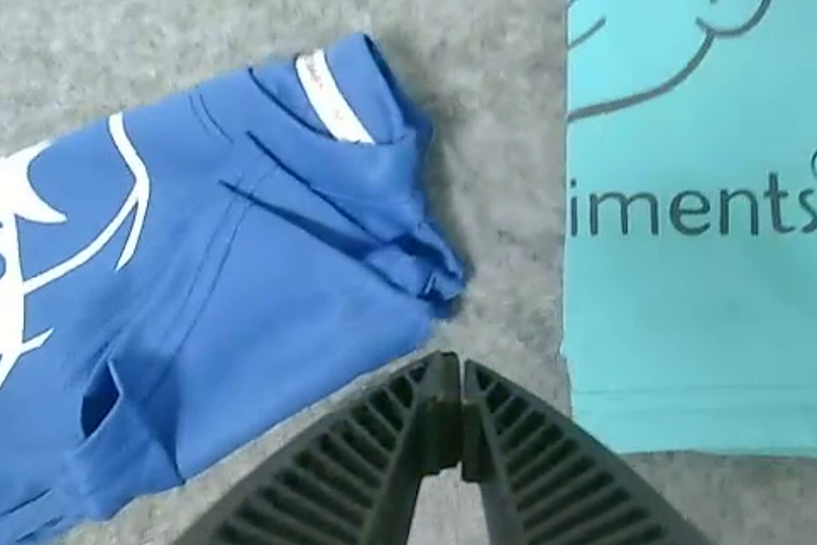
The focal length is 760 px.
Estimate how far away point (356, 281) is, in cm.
26.3
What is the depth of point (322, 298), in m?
0.263
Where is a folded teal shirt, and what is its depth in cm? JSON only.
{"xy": [802, 185], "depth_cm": 21.8}
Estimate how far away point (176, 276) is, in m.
0.270
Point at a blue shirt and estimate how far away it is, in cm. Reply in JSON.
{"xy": [208, 300], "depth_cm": 26.4}
